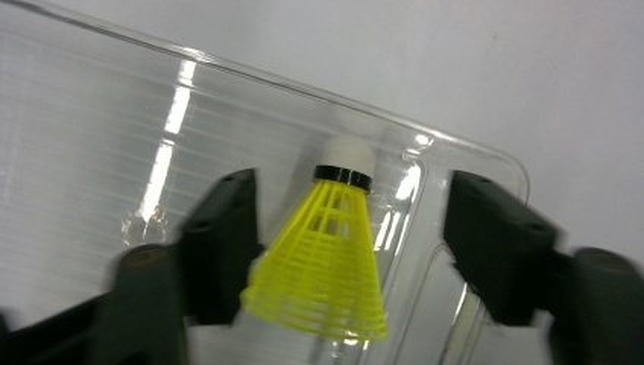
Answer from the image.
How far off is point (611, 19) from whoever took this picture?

16.5 centimeters

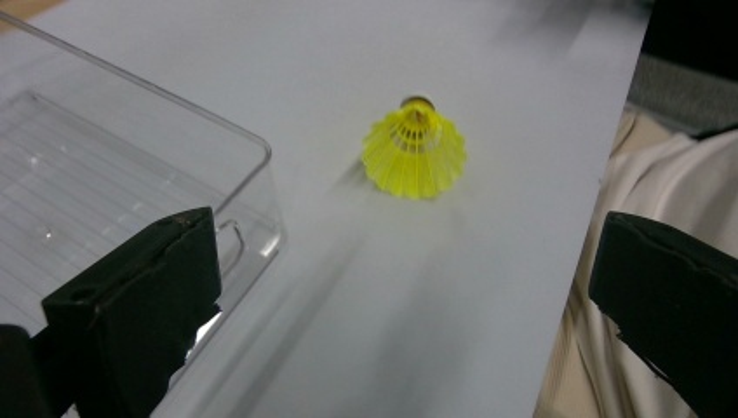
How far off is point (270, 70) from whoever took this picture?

31.5 centimeters

